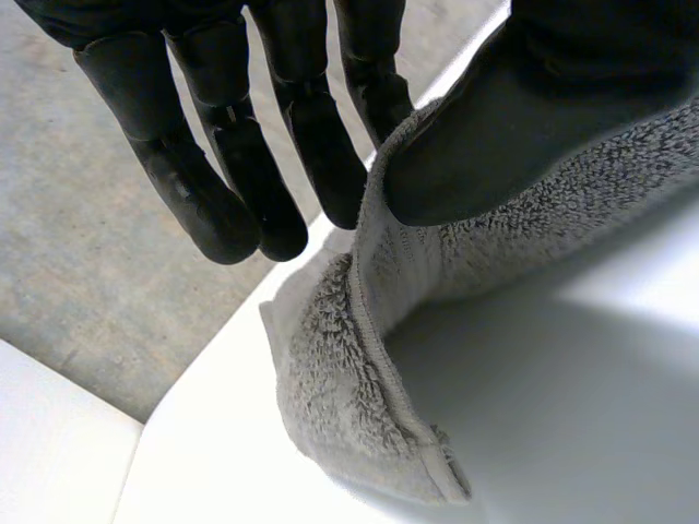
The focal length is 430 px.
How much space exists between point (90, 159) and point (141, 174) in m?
0.064

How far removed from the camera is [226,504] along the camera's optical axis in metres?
0.277

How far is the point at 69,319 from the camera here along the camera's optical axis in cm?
58.2

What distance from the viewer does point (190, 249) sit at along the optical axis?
0.615m

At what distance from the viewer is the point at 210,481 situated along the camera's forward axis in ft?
1.036

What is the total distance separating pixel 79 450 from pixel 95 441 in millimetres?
31

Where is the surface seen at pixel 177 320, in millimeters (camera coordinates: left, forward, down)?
(252, 623, 80)

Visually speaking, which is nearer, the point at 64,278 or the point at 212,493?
the point at 212,493

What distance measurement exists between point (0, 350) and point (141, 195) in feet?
0.847

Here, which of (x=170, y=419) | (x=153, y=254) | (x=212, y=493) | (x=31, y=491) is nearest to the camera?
(x=212, y=493)

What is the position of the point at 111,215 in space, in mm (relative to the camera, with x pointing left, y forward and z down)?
(324, 579, -68)

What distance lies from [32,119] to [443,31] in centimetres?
60.0

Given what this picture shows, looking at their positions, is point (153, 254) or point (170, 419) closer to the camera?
point (170, 419)

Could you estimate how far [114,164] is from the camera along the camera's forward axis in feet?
1.872

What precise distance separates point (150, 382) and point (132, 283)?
14.9 centimetres

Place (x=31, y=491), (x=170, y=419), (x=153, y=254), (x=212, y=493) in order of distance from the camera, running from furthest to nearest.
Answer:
(x=153, y=254) > (x=170, y=419) > (x=31, y=491) > (x=212, y=493)

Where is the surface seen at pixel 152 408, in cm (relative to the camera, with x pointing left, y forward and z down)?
(29.2, 62.8, 21.2)

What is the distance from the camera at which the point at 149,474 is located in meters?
0.438

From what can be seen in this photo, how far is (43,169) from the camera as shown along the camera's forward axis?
548 millimetres

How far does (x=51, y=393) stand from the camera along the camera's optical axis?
0.532 metres

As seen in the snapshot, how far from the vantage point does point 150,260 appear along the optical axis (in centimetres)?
60.1

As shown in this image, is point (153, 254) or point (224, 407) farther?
point (153, 254)

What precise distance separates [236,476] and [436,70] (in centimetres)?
64.1
